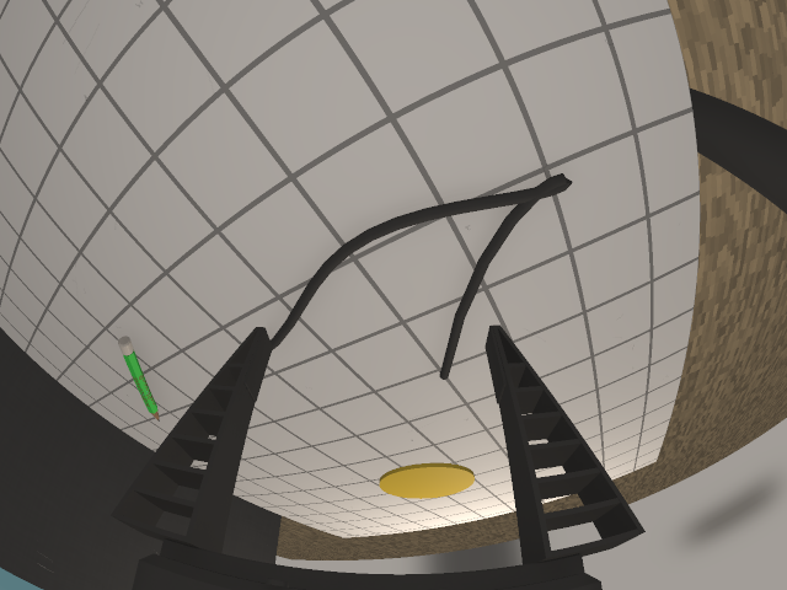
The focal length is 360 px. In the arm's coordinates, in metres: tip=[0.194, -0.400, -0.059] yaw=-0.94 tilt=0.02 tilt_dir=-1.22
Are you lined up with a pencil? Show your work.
Pencil: at (138, 375)
Spot straight below the gripper: (378, 279)
Gap right in the image ≈ -0.172 m
Gap up in the image ≈ -0.069 m
Image right, in the arm's axes = (cos(yaw), sin(yaw)) = (cos(-0.94), sin(-0.94)) = (0.590, -0.808)
Image up, in the arm's axes = (-sin(yaw), cos(yaw)) = (0.808, 0.590)
Move = gap right · image right + gap up · image up = -0.172 · (0.590, -0.808) + (-0.069) · (0.808, 0.590) = (-0.157, 0.098) m
New position = tip + move = (0.194, -0.400) + (-0.157, 0.098) = (0.037, -0.302) m
Distance to move = √((-0.157)² + 0.098²) = 0.185 m
Lined up (within 0.02 m)? 0.185 ≥ 0.02, so no
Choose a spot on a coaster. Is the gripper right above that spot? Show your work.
Coaster: at (427, 481)
Spot straight below the gripper: (378, 279)
Gap right in the image ≈ 0.031 m
Gap up in the image ≈ -0.233 m
Image right, in the arm's axes = (cos(yaw), sin(yaw)) = (cos(-0.94), sin(-0.94)) = (0.590, -0.808)
Image up, in the arm's axes = (-sin(yaw), cos(yaw)) = (0.808, 0.590)
Move = gap right · image right + gap up · image up = 0.031 · (0.590, -0.808) + (-0.233) · (0.808, 0.590) = (-0.170, -0.163) m
New position = tip + move = (0.194, -0.400) + (-0.170, -0.163) = (0.024, -0.563) m
Distance to move = √((-0.170)² + (-0.163)²) = 0.236 m
Lined up (within 0.02 m)? 0.236 ≥ 0.02, so no
